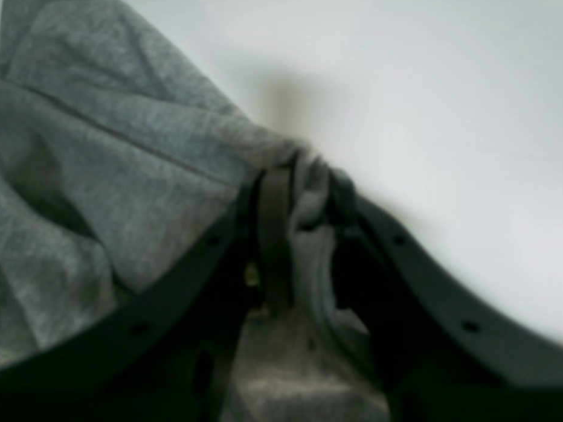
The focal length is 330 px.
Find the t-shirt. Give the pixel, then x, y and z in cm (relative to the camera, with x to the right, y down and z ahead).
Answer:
(101, 174), at (-7.3, -1.5, 14.2)

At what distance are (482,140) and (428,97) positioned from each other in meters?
0.027

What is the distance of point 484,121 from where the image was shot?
4.76 inches

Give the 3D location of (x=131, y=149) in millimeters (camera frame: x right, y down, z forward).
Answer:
(-59, -25, 137)

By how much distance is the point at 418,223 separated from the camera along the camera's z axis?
13.2 centimetres

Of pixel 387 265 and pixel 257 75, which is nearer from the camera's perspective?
pixel 387 265

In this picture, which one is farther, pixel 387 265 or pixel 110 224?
pixel 110 224

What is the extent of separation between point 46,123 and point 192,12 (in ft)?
0.277

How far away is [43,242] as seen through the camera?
0.136 m

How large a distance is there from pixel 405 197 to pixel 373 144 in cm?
2.6

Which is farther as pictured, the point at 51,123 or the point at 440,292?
the point at 51,123

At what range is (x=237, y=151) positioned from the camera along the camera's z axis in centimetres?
12.3

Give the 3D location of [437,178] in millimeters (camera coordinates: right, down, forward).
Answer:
(63, -13, 128)

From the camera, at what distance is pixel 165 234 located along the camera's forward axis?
0.132 m

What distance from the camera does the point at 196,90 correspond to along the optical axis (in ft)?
0.442

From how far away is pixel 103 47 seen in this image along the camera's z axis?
144mm

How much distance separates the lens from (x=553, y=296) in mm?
114
